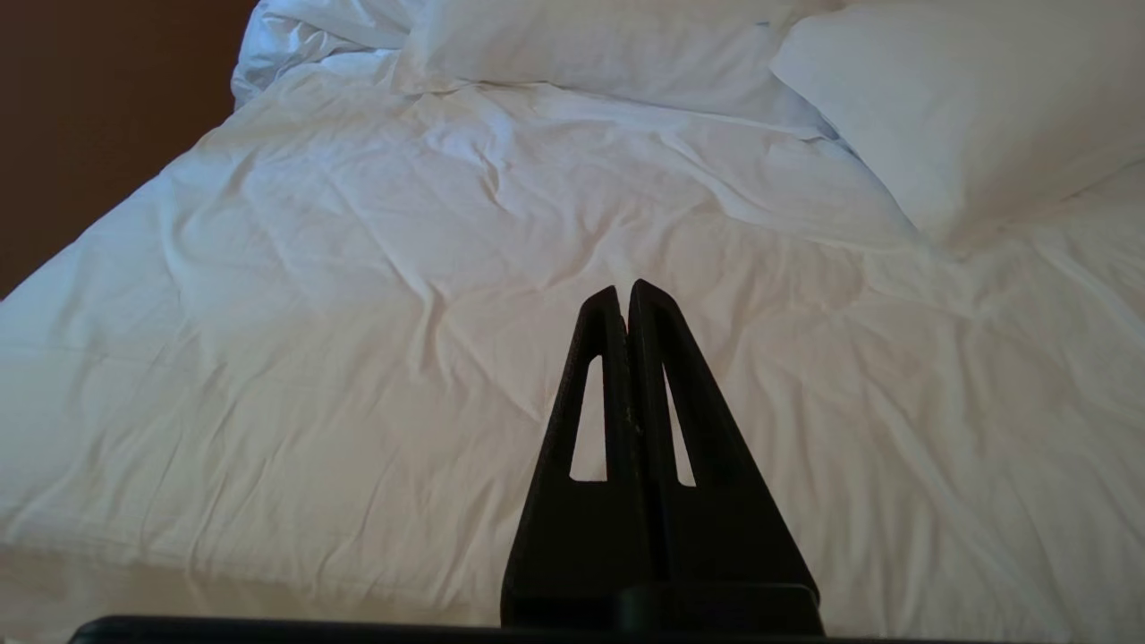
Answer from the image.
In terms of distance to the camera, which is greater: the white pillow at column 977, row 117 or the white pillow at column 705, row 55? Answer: the white pillow at column 705, row 55
